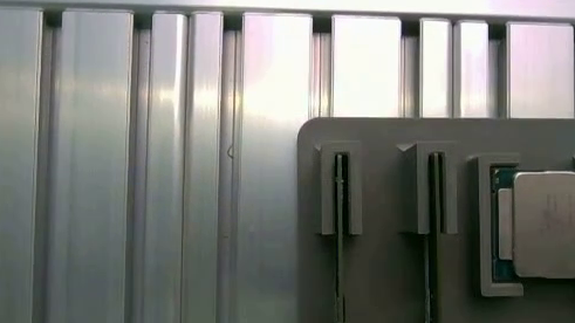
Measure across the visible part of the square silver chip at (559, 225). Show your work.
True size ~ 4.2 cm
Opposite edges: (559, 172), (559, 277)
Size in pixels = 277 - 172 = 105 px
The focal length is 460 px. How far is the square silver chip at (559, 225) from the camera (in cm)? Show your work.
Depth = focal length * true size / size in pixels = 460 * 4.2 / 105 = 18.4 cm
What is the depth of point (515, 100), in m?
0.205
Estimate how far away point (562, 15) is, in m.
0.209
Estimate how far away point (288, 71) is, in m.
0.202
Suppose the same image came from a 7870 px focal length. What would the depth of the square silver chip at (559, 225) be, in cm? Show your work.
Depth = focal length * true size / size in pixels = 7870 * 4.2 / 105 = 314.8 cm
